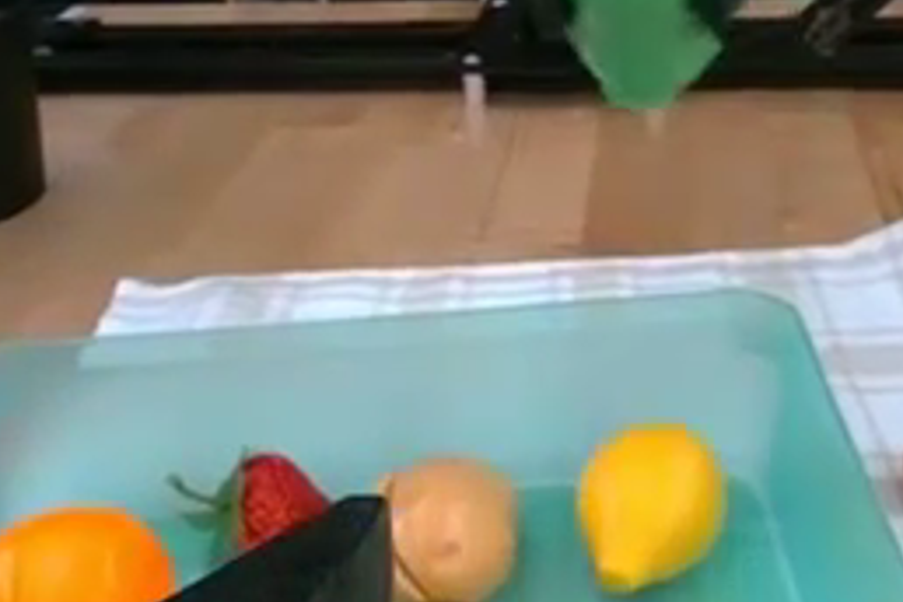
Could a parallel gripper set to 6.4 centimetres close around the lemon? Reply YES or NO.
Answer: YES
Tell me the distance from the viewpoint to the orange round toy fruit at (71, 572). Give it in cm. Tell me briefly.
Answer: Looks like 28.7 centimetres.
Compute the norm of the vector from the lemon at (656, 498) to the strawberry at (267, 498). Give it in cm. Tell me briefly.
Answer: Roughly 11.7 centimetres.
